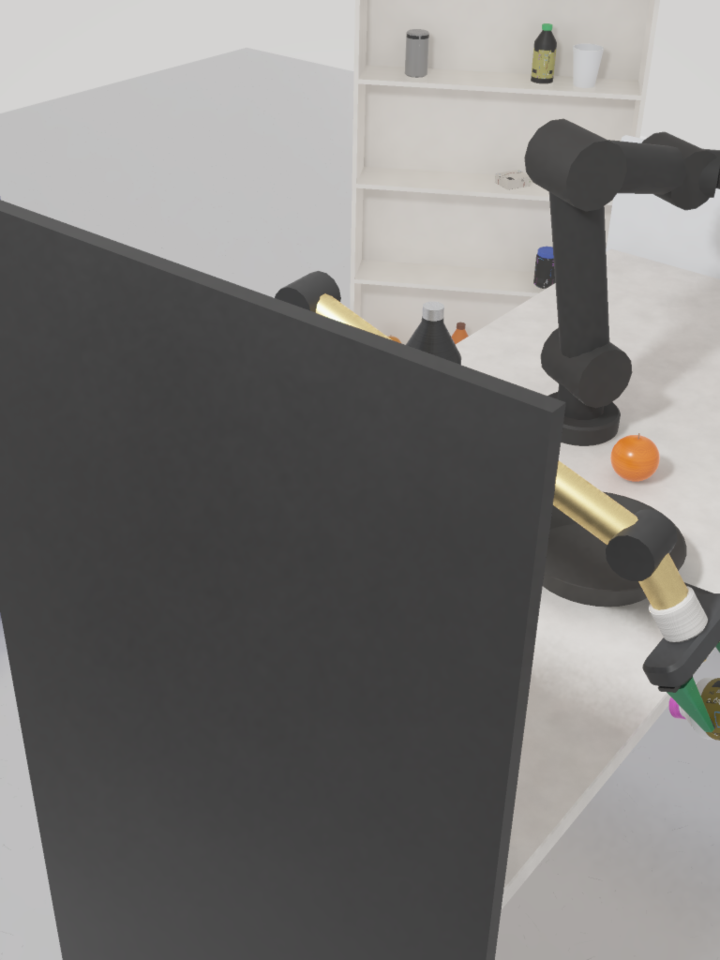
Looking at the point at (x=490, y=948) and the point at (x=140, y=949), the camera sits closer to the point at (x=490, y=948).
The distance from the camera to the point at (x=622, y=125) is 3.6 metres.
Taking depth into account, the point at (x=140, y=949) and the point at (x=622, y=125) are 2.8 metres apart.
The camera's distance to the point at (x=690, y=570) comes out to 1.7 metres.
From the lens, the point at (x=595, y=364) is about 1.9 metres away.
